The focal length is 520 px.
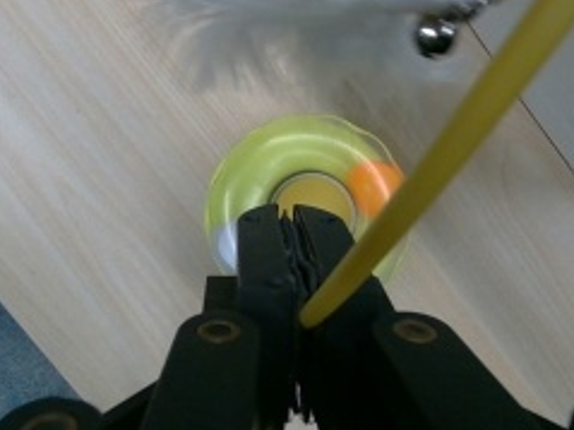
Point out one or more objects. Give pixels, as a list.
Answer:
- yellow-green round toy [248,186]
- thin yellow wand stick [474,118]
- small silver bell [433,37]
- orange ball [380,181]

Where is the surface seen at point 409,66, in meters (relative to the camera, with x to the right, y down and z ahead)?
(0.060, -0.074, 0.267)

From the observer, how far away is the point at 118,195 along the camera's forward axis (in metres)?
0.259

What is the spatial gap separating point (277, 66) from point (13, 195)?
0.491 ft

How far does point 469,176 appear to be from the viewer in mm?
275

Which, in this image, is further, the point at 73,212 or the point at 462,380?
the point at 73,212

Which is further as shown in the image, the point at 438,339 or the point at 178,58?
the point at 178,58

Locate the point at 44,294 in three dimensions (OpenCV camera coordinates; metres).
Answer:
(-0.126, 0.041, 0.261)

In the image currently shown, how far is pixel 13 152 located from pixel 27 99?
2.8cm

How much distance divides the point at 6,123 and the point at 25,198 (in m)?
0.039

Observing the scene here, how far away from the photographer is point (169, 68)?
0.843 ft

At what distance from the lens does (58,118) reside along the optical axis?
254 mm

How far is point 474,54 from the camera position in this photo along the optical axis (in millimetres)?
270

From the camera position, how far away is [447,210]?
27.5 cm

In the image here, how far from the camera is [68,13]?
251 mm

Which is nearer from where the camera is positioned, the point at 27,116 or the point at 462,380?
the point at 462,380

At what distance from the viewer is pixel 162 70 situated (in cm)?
25.7

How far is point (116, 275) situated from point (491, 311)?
0.640 ft
